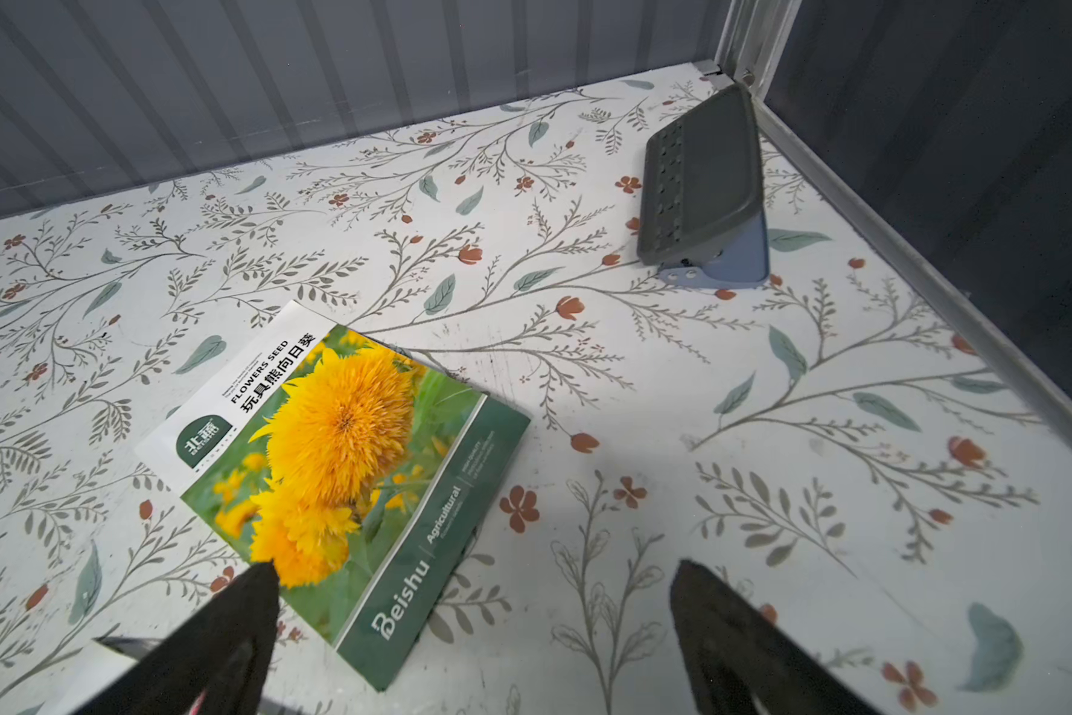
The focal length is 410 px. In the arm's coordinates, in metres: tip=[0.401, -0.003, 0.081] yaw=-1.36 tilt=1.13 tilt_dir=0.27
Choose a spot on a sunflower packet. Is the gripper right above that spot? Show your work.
Sunflower packet: at (335, 454)
Going straight down, the gripper lands at: (507, 626)
Offset right in the image ≈ -0.082 m
Offset up in the image ≈ 0.067 m
Image right, in the arm's axes = (cos(yaw), sin(yaw)) = (cos(-1.36), sin(-1.36)) = (0.209, -0.978)
Image up, in the arm's axes = (-sin(yaw), cos(yaw)) = (0.978, 0.209)
Move = offset right × image right + offset up × image up = -0.082 × (0.209, -0.978) + 0.067 × (0.978, 0.209) = (0.048, 0.094) m
Goal = tip + move = (0.401, -0.003) + (0.048, 0.094) = (0.449, 0.091) m
Length of the move = √(0.048² + 0.094²) = 0.106 m
Lined up (within 0.02 m)? 0.106 ≥ 0.02, so no
